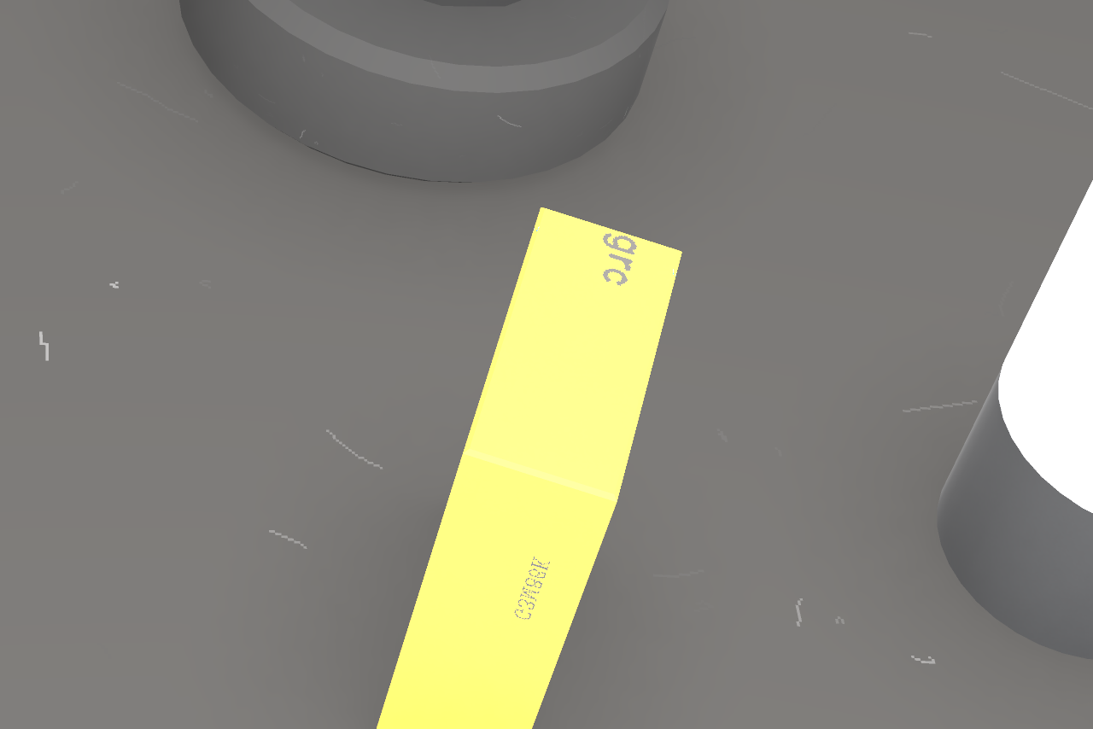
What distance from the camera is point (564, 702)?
592mm

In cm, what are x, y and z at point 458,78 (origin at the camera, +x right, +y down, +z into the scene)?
(-1.9, -6.1, 65.9)

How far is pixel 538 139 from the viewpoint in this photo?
67.9 cm

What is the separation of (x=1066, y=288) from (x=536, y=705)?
5.18 inches

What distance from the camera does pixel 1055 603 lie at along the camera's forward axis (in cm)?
62.2

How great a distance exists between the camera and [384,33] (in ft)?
2.168

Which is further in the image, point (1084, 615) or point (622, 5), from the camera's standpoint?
point (622, 5)

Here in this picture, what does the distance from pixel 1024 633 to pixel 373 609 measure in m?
0.136

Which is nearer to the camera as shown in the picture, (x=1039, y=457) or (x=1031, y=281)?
(x=1039, y=457)

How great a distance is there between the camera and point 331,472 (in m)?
0.619

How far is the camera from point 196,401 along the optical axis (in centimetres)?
62.3

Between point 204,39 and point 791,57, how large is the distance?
148mm

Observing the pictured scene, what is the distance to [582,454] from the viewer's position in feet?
1.708

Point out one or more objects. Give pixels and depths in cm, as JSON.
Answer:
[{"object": "box", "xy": [534, 479], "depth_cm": 51.6}]

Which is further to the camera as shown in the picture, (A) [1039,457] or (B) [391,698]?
(A) [1039,457]

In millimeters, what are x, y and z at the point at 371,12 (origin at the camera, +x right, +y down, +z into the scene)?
(-38, -76, 665)

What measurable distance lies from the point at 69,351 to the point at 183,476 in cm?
3.9

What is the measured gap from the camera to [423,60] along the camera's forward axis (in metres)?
0.658
